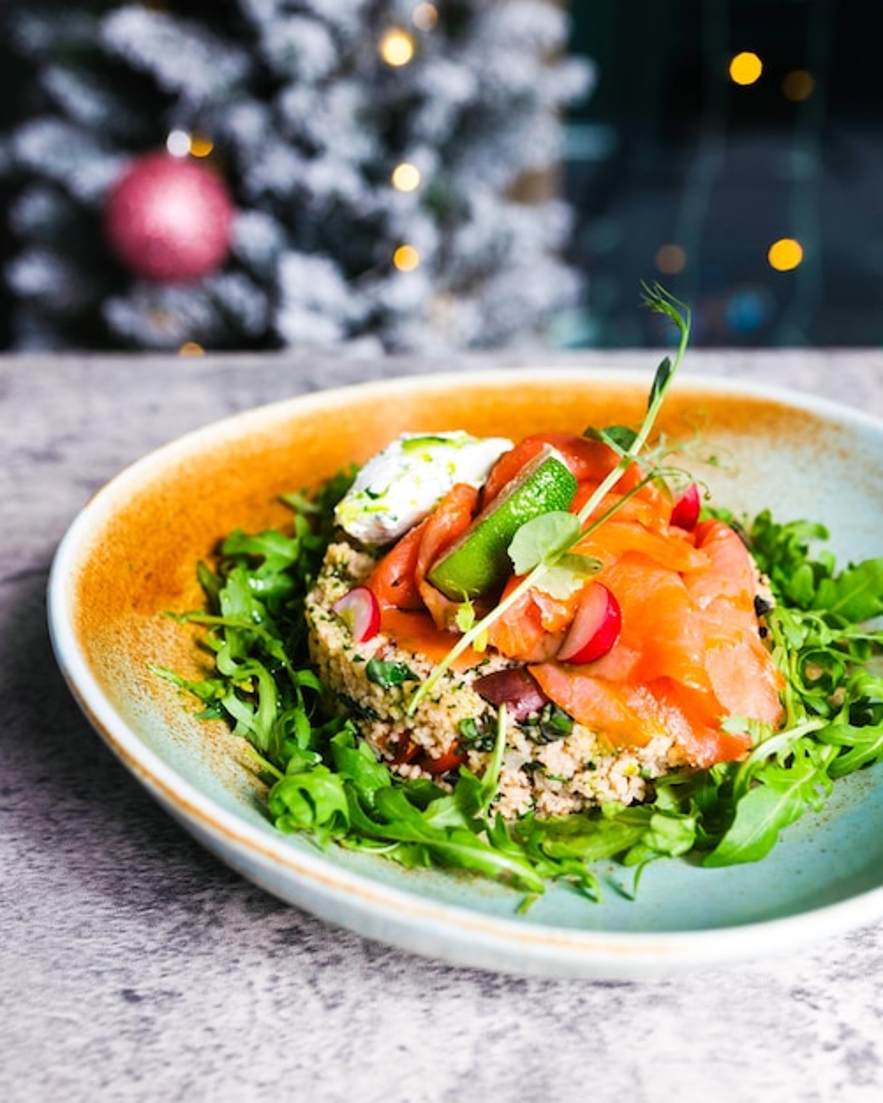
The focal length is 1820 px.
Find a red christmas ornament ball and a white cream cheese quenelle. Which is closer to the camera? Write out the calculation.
Red christmas ornament ball: pixel (170, 219), depth ≈ 97.9 cm
White cream cheese quenelle: pixel (413, 481), depth ≈ 57.0 cm
Depths: 57.0 < 97.9
Closer: white cream cheese quenelle
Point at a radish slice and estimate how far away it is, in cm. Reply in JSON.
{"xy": [593, 626], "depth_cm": 51.1}
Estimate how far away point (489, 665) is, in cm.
52.6
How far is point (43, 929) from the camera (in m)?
0.487
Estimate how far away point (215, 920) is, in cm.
48.9
